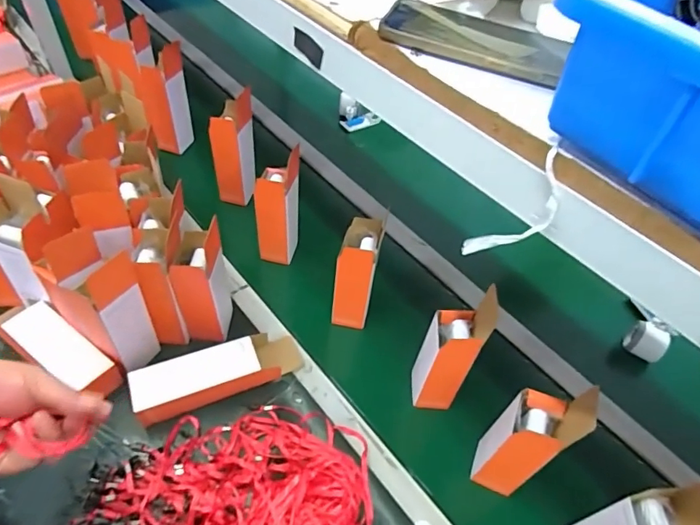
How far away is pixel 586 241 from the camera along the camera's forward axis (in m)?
0.28

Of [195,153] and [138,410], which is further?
[195,153]

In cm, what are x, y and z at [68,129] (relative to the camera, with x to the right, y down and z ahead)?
(-47.7, -22.5, 82.2)

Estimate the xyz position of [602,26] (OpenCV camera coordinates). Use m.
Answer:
(0.110, -0.103, 0.207)

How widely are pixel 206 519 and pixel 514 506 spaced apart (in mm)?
446

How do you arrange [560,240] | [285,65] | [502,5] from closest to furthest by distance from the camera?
[560,240] < [502,5] < [285,65]

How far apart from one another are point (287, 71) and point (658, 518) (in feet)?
4.20

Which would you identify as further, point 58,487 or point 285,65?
point 285,65

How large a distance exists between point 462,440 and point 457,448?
1.7cm

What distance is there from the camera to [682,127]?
0.678ft

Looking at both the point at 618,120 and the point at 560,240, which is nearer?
the point at 618,120

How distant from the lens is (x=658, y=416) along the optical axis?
803 millimetres

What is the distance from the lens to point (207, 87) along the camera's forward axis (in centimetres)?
135.9

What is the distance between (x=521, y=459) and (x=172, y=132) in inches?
36.46

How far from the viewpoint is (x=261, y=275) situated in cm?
92.8

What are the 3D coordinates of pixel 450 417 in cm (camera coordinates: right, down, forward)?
(17.1, 26.3, 80.6)

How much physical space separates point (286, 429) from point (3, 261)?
46.6 centimetres

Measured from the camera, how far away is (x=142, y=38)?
106.8cm

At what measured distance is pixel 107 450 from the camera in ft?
2.16

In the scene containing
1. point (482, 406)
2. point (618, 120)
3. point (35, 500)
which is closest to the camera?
point (618, 120)

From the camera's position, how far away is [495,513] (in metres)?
0.73

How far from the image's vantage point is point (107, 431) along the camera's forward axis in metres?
0.67

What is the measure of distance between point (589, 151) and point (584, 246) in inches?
2.29
